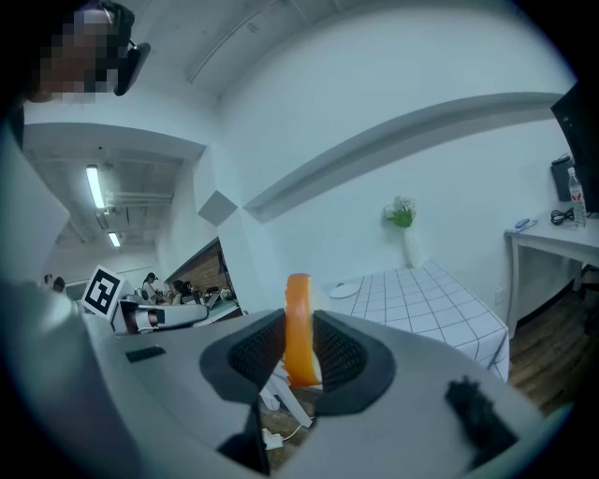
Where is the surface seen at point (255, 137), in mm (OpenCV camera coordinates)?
(-320, -714, 849)

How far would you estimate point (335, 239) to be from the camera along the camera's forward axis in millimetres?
812

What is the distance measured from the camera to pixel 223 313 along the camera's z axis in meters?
0.967

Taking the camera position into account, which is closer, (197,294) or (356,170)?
(356,170)

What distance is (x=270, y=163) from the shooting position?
79.5cm

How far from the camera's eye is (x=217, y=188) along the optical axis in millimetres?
835

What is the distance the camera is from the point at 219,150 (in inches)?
36.16

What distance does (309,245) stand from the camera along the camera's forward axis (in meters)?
0.901

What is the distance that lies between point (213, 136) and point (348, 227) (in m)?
1.400

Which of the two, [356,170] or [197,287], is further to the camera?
[197,287]

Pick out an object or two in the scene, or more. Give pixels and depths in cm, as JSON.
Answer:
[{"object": "slice", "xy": [298, 327], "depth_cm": 10.2}]

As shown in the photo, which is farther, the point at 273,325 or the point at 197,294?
the point at 197,294

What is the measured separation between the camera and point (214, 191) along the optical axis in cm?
83.6

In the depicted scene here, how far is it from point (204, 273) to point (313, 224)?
1719 mm

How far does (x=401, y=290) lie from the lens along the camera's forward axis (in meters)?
0.447

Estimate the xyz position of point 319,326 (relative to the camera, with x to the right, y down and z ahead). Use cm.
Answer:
(1.5, 6.8, 9.7)

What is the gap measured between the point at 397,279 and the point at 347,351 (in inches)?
25.28

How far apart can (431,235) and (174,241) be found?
3.271m
